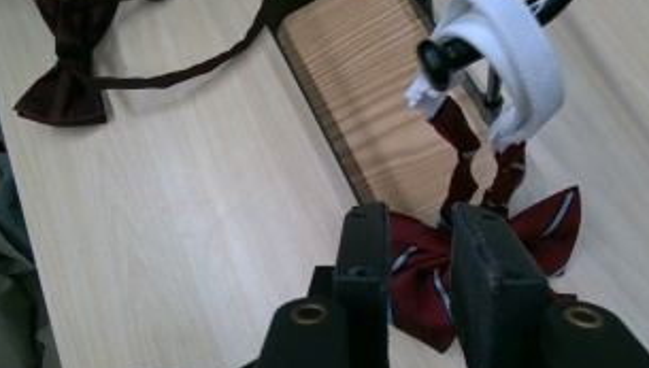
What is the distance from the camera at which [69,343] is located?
0.325 m

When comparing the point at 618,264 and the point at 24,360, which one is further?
the point at 24,360

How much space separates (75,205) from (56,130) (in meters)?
0.065

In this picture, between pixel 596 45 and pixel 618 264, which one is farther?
pixel 596 45

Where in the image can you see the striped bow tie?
(547, 230)

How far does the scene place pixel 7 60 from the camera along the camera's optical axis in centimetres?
41.0

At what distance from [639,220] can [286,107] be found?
0.244 metres

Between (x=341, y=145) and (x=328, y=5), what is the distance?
0.357 feet

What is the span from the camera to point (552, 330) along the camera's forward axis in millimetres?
62

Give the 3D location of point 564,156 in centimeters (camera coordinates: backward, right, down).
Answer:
(-28.4, 15.5, -1.8)

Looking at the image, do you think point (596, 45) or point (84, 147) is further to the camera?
point (84, 147)

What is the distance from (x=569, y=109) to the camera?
292 mm

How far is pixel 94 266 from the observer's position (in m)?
0.338

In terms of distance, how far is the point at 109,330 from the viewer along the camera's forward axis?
321 millimetres

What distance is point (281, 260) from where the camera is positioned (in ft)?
1.008

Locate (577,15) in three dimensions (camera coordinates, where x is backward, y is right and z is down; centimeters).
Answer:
(-30.8, 17.6, -11.7)

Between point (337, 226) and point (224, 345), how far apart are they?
10.5 cm

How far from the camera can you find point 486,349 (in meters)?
0.071
